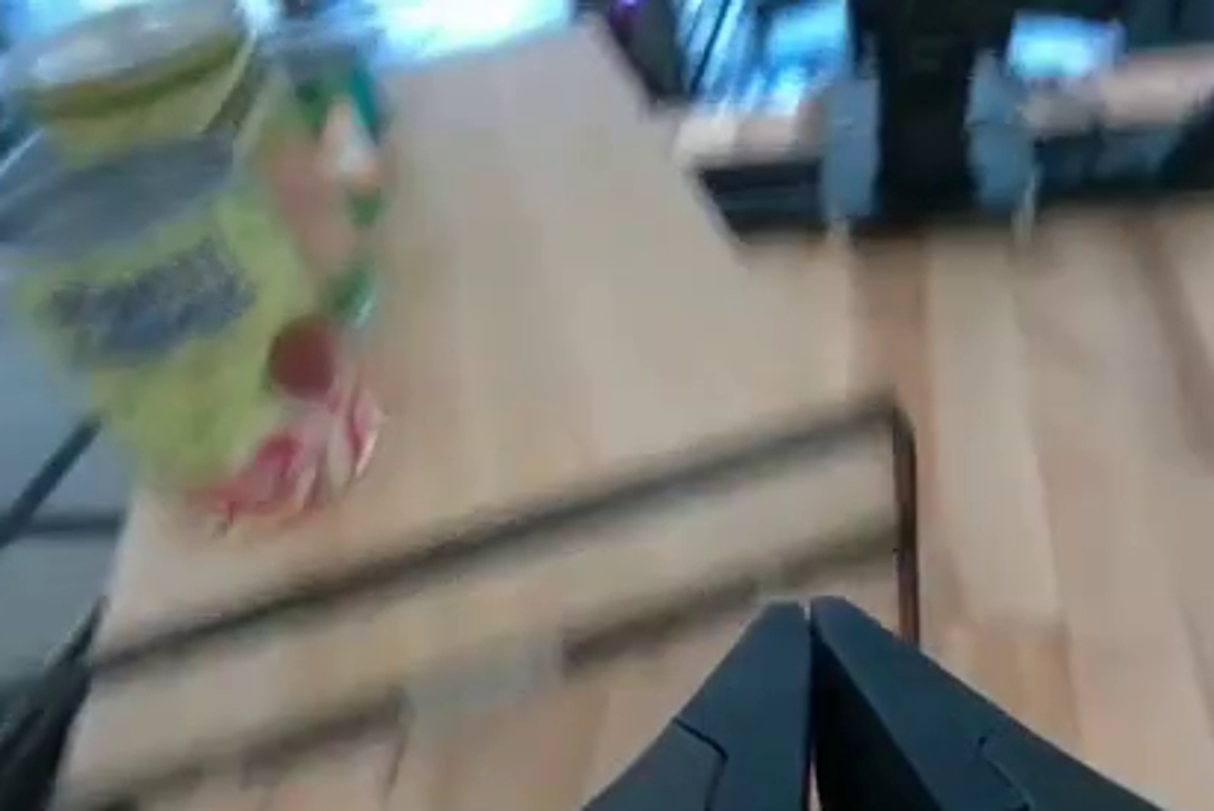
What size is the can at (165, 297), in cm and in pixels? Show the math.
True size ≈ 10.0 cm
Endpoints: (69, 171), (322, 501)
Size in pixels = √((322 − 69)² + (501 − 171)²) = 416 px
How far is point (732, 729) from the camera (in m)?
0.073
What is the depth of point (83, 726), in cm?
21.9
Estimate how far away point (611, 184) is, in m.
0.365
